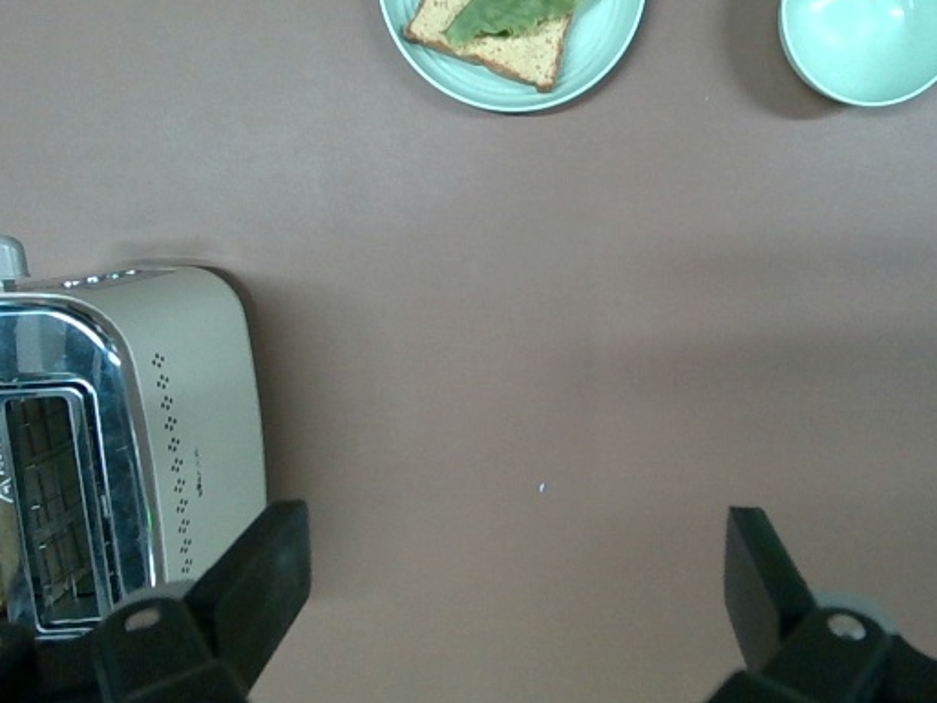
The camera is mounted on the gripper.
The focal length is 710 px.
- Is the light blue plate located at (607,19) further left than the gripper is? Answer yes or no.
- no
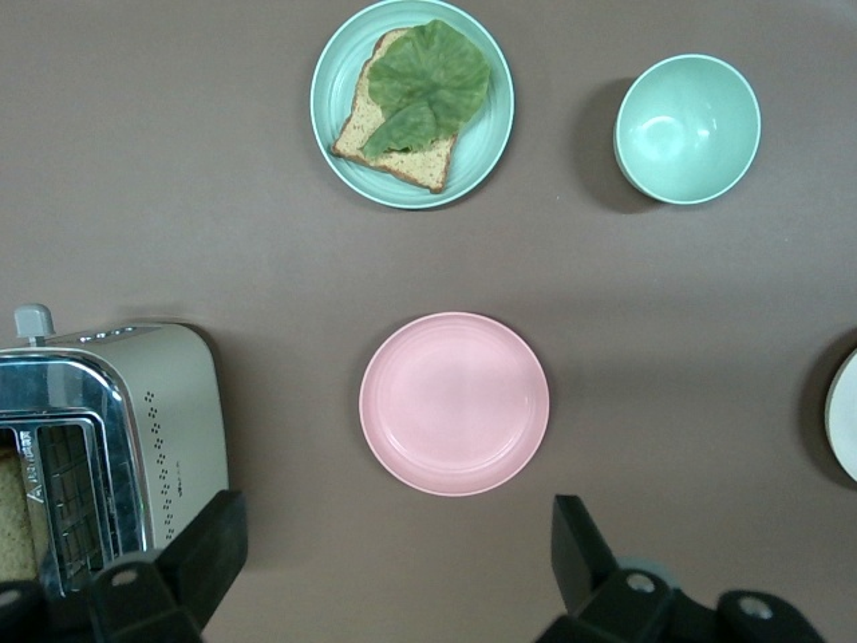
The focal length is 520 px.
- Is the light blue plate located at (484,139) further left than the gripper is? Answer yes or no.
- no
